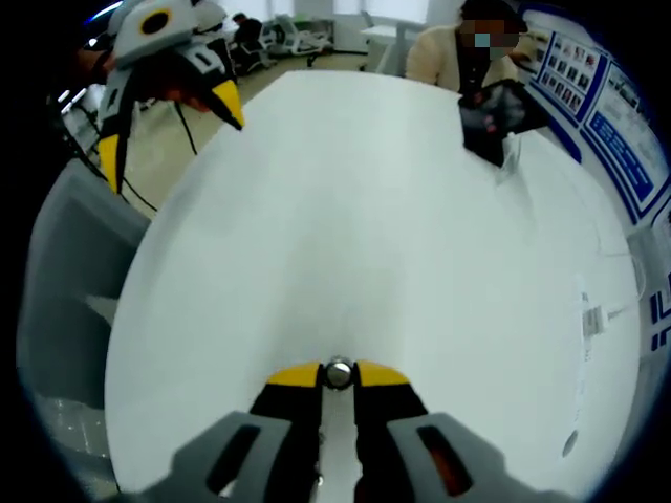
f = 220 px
**Nearer to camera: point 296,111, or point 253,86?**
Point 296,111.

**Now determine: point 252,281 or point 288,112, which is farther from the camera?**
Point 288,112.

**Next, the distance between point 296,111 and point 211,156. Roughly is fine.**
0.15 meters.

**Work out which of point 199,350 and point 447,153 is closer to the camera.**
Point 199,350.

**point 211,156 further than 0.58 meters from cam
(Y/N)**
N.

